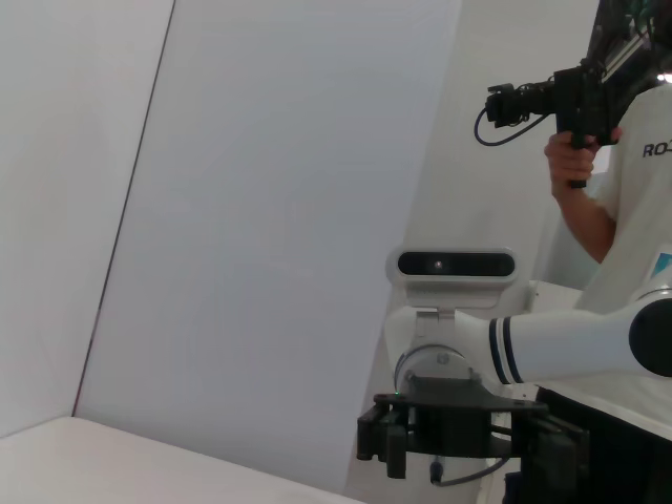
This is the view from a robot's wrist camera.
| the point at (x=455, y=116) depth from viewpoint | 1919mm. |
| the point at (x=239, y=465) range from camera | 872mm. |
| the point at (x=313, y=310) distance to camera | 892mm. |
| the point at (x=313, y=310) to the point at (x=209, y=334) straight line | 147mm. |
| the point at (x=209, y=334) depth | 886mm. |
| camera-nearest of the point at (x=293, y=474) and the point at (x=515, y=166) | The point at (x=293, y=474). |
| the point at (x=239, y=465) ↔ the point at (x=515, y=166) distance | 1317mm. |
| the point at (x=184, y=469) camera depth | 780mm. |
